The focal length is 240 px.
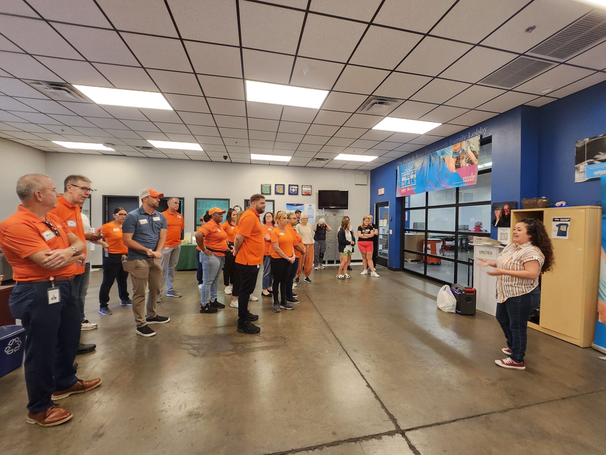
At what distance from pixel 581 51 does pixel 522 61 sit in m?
0.50

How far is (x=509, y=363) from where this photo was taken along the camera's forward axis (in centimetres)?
236

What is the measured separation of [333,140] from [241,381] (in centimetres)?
509

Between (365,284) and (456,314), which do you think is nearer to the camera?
(456,314)

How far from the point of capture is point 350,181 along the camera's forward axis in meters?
8.84

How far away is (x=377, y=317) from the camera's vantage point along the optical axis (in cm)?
361

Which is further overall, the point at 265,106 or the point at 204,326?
the point at 265,106

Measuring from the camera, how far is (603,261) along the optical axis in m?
2.71

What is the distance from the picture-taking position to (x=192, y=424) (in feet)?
5.48

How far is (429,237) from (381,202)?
2.14m

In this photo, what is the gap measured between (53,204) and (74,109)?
3.98 metres

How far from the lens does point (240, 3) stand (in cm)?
211

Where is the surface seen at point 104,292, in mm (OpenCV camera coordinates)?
(-2953, 974, 3602)

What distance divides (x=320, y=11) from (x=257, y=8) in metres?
0.57

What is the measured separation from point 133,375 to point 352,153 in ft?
21.1

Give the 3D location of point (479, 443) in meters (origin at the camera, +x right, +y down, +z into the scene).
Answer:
(1.13, 1.38, 1.55)

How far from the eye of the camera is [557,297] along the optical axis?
3021mm

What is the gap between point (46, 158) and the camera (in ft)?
23.0

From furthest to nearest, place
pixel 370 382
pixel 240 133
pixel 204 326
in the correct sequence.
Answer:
pixel 240 133, pixel 204 326, pixel 370 382

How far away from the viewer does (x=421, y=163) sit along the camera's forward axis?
614cm

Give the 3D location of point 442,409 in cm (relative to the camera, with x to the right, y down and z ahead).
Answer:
(106, 138, 183)

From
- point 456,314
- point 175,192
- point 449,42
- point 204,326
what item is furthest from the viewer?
point 175,192

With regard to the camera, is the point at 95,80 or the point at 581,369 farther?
the point at 95,80
